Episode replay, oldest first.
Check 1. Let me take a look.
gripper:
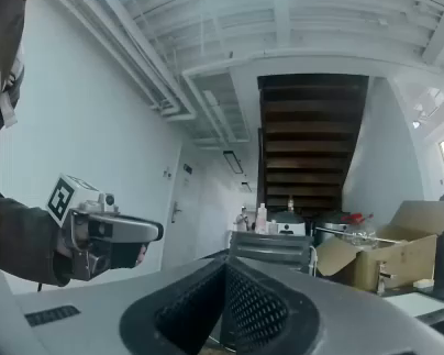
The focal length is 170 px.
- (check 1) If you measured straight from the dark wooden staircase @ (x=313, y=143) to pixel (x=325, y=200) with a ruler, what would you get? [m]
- 1.19 m
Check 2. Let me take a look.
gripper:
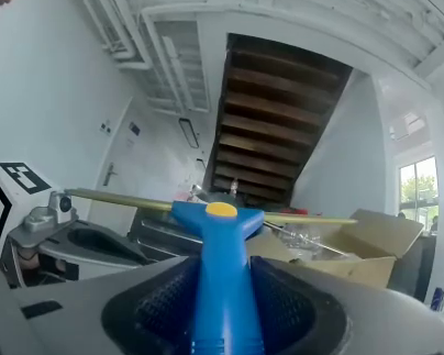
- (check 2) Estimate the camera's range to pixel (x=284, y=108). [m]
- 1.77 m
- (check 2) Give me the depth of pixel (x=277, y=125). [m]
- 1.97 m
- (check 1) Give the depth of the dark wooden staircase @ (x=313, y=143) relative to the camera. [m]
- 2.08 m
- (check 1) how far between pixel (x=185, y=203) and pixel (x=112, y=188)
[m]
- 1.44 m
